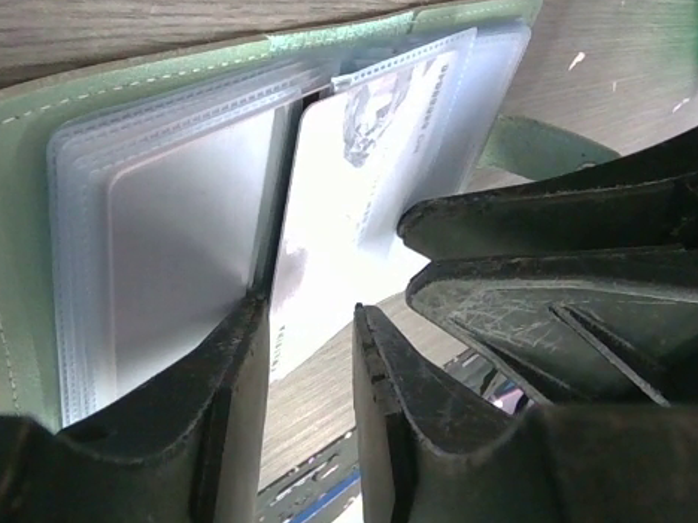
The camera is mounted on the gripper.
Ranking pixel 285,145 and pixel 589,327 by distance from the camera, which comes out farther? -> My answer is pixel 589,327.
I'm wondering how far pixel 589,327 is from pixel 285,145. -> roughly 3.7 inches
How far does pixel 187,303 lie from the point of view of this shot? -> Around 5.0 inches.
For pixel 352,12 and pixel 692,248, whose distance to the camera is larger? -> Looks like pixel 692,248.
